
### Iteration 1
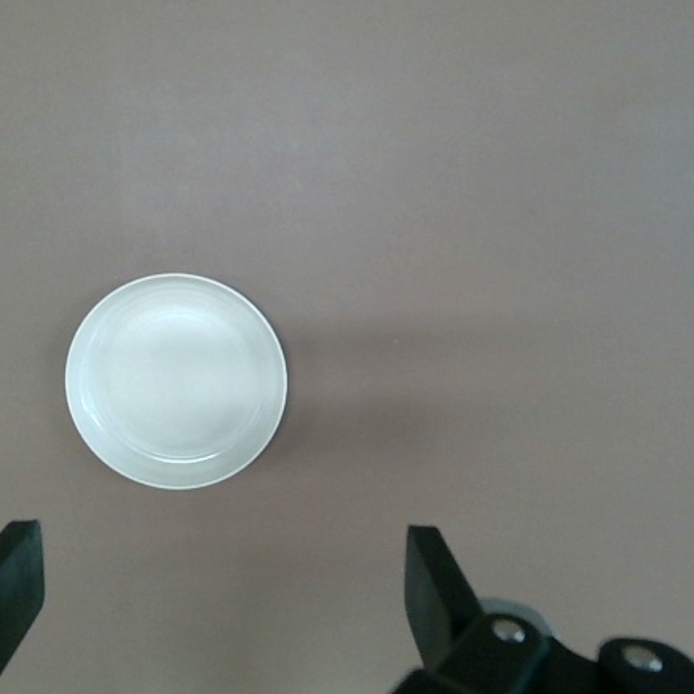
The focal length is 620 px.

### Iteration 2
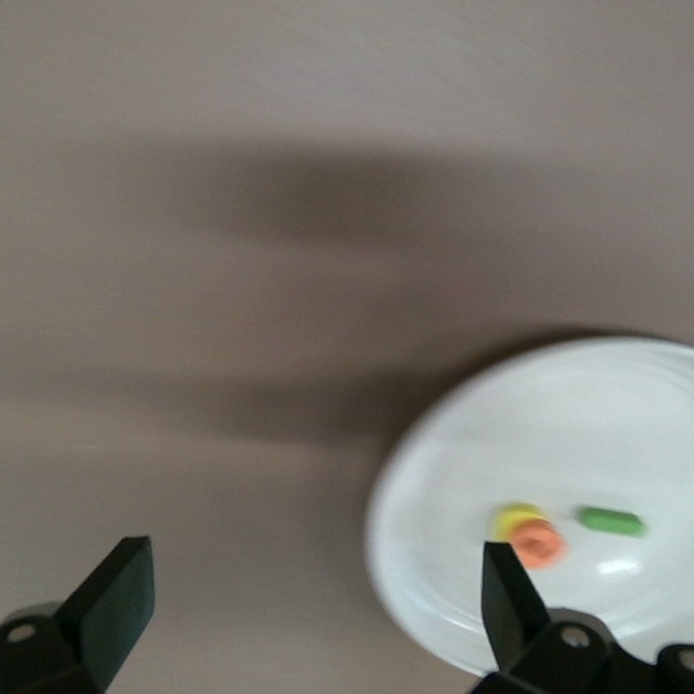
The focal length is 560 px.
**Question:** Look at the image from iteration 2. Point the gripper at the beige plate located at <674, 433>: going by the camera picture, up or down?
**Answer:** up

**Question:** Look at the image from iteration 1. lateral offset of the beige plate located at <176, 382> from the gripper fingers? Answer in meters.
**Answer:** left 0.072

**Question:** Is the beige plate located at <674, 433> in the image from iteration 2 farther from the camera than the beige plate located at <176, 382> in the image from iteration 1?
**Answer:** no

